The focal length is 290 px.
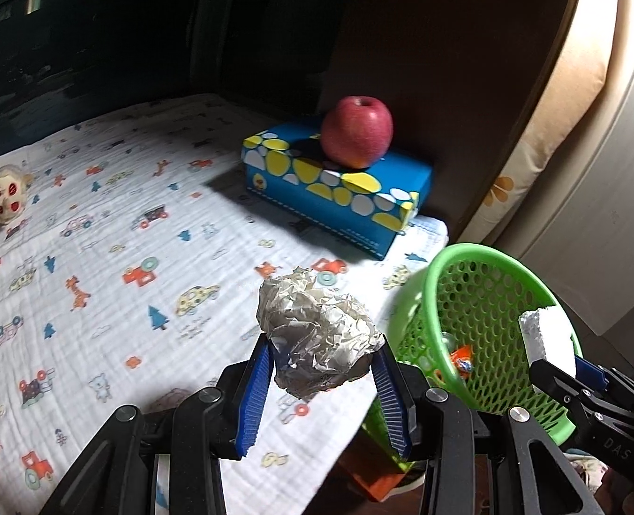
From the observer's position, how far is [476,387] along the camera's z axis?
1.364ft

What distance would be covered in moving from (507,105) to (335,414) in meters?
0.416

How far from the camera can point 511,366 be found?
14.04 inches

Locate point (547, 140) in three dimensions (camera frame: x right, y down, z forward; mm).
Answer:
(525, -276, 463)

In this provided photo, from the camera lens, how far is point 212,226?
0.340 metres

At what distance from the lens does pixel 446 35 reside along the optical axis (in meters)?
0.275

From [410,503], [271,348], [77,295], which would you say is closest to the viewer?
[271,348]

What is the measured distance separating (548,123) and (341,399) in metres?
0.693

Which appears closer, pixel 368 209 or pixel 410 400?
pixel 410 400

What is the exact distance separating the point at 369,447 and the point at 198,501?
0.498 metres

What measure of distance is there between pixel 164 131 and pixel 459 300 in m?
0.632

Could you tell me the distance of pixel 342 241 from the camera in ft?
1.187

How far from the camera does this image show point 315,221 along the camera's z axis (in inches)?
14.55

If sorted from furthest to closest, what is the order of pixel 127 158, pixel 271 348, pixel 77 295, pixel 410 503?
pixel 410 503 > pixel 127 158 > pixel 77 295 > pixel 271 348

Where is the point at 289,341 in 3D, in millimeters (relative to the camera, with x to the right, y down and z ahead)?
(-11, 32, 108)

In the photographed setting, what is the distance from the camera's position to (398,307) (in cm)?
29.5

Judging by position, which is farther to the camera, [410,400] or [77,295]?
[77,295]

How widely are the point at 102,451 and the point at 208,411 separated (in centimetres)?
3.3

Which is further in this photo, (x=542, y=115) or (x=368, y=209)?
(x=542, y=115)

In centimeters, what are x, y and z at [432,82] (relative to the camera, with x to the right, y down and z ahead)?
(15.9, -24.6, 32.6)

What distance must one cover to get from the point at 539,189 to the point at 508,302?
0.488 m

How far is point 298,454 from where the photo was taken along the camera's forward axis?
0.601 feet

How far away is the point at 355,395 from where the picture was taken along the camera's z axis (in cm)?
22.8
